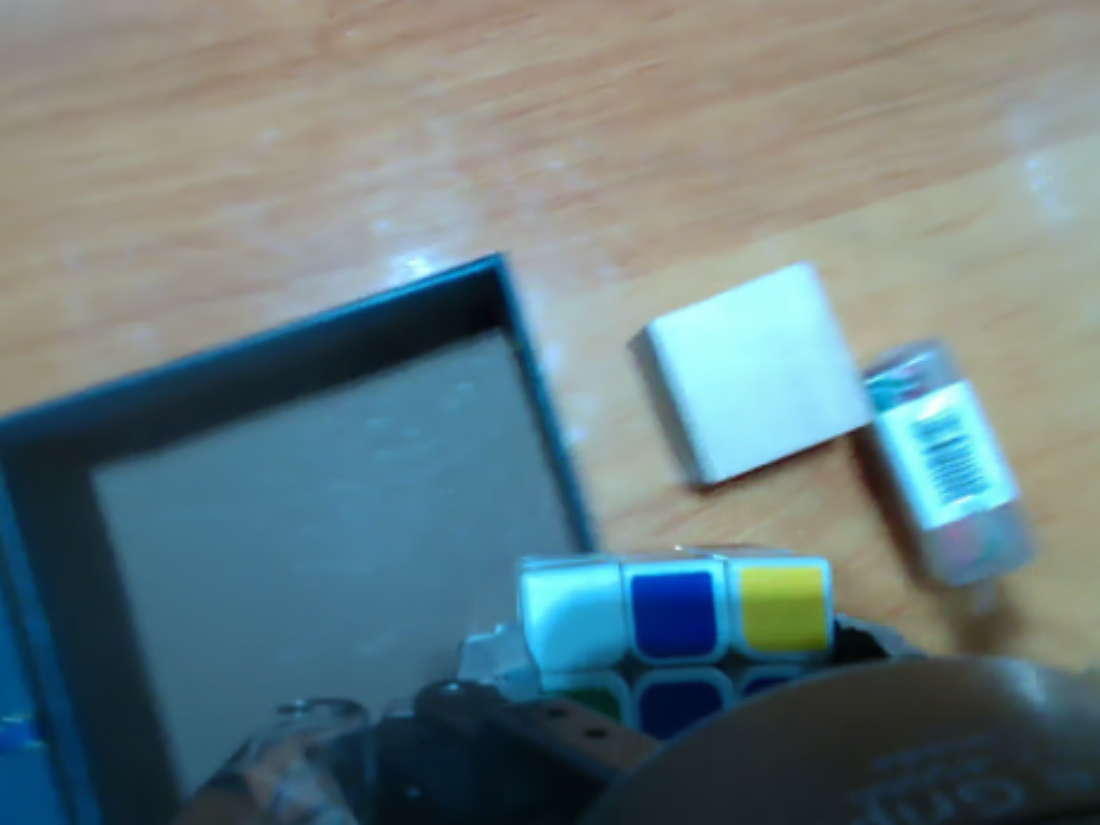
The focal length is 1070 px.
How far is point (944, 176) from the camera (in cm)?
35.8
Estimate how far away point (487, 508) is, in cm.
35.0
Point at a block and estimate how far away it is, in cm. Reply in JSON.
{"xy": [747, 354], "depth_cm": 30.4}
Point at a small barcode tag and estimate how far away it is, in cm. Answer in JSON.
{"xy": [937, 437], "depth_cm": 30.0}
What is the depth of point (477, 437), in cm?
35.1
